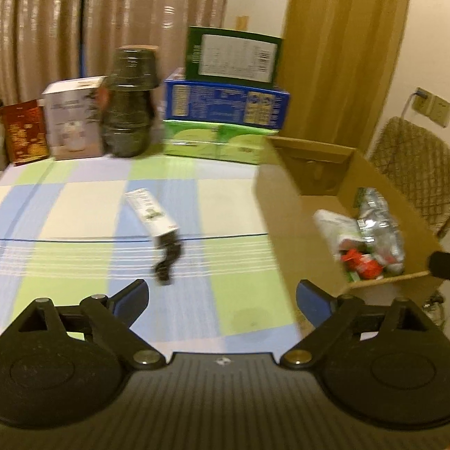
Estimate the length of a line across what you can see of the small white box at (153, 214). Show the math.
Physical size ≈ 3.9 cm
Edges: (141, 222), (162, 209)
Size in the image = √((162 − 141)² + (222 − 209)²) = 25 px
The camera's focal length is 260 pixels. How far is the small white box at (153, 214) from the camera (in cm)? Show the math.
Depth = focal length × physical size ÷ size in the image = 260 × 3.9 ÷ 25 = 40.6 cm
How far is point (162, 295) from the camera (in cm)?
32.0
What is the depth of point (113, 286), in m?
0.32
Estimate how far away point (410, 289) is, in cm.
23.7
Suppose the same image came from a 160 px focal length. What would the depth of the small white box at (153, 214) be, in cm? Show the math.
Depth = focal length × physical size ÷ size in the image = 160 × 3.9 ÷ 25 = 25.0 cm
